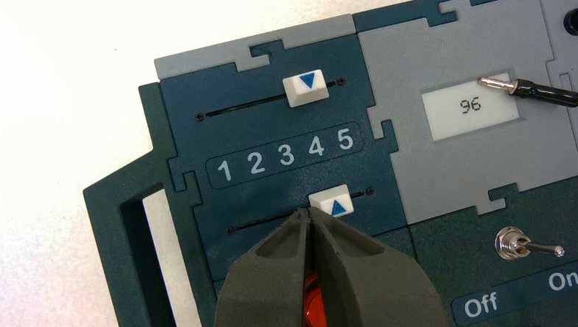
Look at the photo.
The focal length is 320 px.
Query: How far away does pixel 215,39 sit from the point where this was shot, in centimeters? Return JSON.
Result: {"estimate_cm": 23.9}
Query: Give the 3D distance separating pixel 284,164 and pixel 215,39. Report lengths in centimeters. Return JSON.
Result: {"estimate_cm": 13.8}
Query: camera to pixel 463,19 distance pls
Report lengths in centimeters. Return JSON.
Result: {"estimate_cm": 16.3}
Query: Could you estimate how far pixel 284,164 is from the camera, in centimeters? Return JSON.
Result: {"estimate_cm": 15.4}
Query: Please report the distance between the lens and pixel 13,4. Report lengths in centimeters. Return JSON.
Result: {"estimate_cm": 22.5}
Query: Need depth of pixel 345,185 from the camera. Report lengths in centimeters. Return JSON.
Result: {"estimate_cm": 15.5}
